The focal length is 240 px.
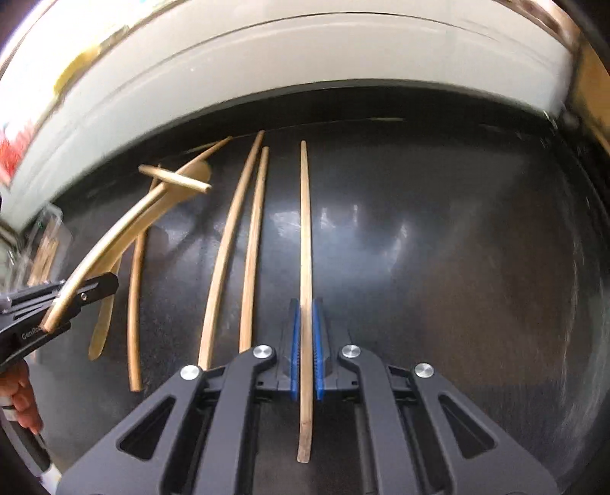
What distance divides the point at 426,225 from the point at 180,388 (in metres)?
0.170

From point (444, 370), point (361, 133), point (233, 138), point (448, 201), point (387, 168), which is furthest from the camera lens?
point (233, 138)

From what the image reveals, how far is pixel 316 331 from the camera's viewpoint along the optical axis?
96mm

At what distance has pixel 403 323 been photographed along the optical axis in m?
0.127

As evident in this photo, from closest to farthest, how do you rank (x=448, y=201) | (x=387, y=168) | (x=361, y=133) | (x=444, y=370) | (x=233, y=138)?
1. (x=444, y=370)
2. (x=448, y=201)
3. (x=387, y=168)
4. (x=361, y=133)
5. (x=233, y=138)

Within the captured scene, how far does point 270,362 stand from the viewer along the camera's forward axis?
0.244ft

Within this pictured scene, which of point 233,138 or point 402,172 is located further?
point 233,138

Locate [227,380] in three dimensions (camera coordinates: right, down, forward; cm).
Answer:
(-2.5, 4.1, 6.3)

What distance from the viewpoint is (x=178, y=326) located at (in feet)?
0.458

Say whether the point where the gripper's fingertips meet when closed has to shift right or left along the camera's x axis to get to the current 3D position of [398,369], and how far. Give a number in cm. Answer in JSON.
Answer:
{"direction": "right", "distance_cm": 3.2}

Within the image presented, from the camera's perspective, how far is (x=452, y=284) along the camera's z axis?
0.131 meters

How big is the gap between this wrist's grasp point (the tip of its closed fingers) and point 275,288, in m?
0.027

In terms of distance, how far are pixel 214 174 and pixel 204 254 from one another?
87mm

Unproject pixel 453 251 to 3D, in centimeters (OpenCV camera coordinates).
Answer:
(10.3, 0.1, 14.1)

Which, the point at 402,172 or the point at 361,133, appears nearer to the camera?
the point at 402,172

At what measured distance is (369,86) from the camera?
0.566ft

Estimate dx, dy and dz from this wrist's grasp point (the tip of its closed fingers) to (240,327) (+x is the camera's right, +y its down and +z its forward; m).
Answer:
(-0.040, 0.009, 0.002)

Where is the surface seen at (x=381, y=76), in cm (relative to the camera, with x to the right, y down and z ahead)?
(7.3, -16.8, 17.1)

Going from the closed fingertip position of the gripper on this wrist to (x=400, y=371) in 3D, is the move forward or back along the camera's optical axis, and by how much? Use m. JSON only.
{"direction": "back", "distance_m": 0.058}

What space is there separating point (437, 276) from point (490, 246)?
57mm

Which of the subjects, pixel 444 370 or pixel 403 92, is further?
pixel 403 92

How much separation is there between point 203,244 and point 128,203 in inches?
5.95

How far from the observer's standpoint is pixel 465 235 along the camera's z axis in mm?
144

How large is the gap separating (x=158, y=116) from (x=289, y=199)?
19.3cm

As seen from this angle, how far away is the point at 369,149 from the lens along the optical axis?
192 mm

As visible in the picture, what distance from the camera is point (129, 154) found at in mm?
219

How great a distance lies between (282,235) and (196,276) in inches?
2.69
